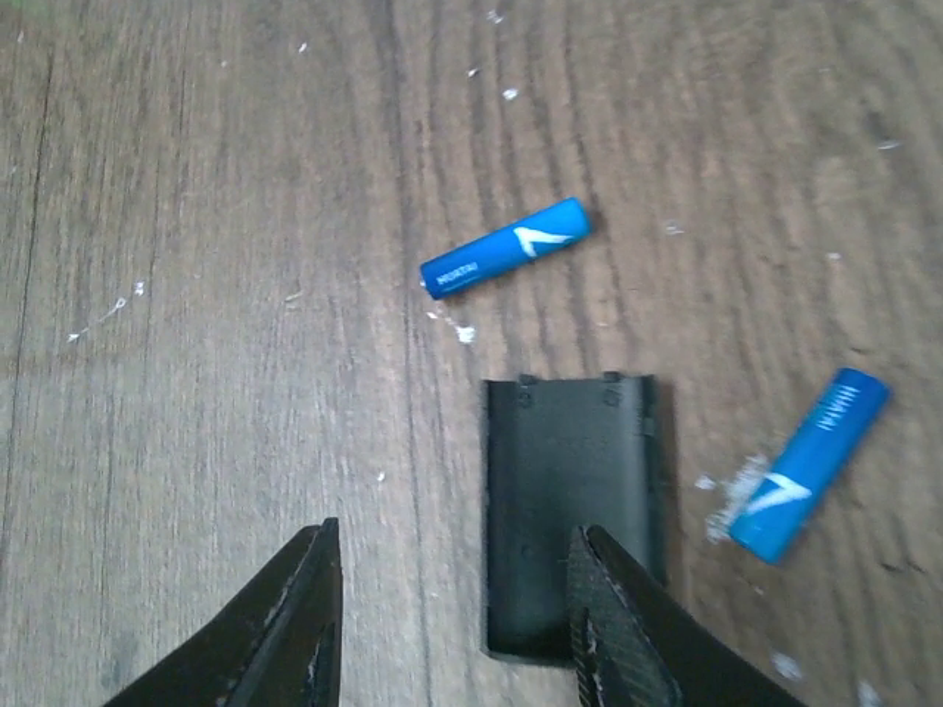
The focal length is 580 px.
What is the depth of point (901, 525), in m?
0.116
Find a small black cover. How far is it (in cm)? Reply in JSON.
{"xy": [570, 445], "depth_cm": 12.9}
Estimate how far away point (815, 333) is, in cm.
12.7
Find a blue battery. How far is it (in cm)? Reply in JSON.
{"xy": [822, 442], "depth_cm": 11.4}
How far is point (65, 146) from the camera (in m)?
0.202
